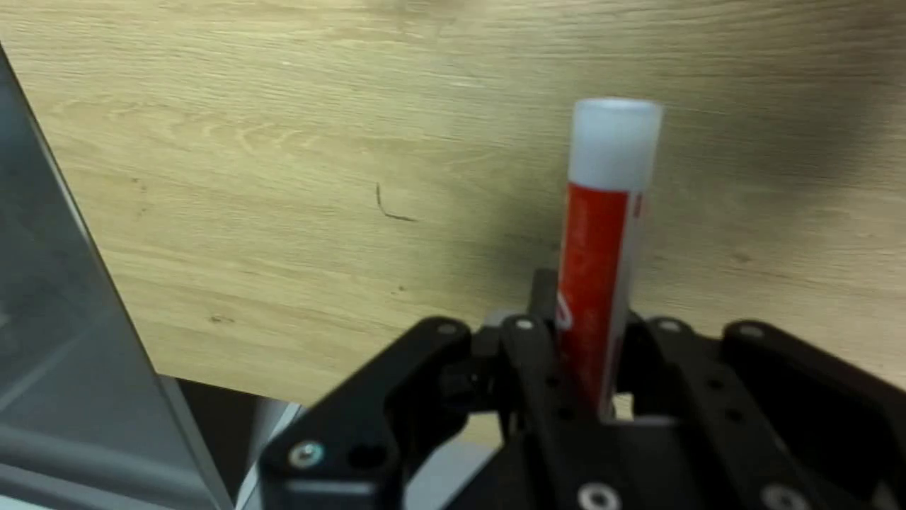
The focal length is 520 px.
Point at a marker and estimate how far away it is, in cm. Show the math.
Position in the image: (601, 241)
Edges: (561, 247), (632, 259)
Apparent size = √((632 - 561)² + (259 - 247)²) = 72 px
Physical size ≈ 1.6 cm
Depth = focal length · physical size / apparent size = 520 · 1.6 / 72 = 11.6 cm
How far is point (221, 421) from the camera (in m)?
0.684
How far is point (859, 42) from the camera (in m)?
0.261
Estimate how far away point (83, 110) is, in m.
0.387
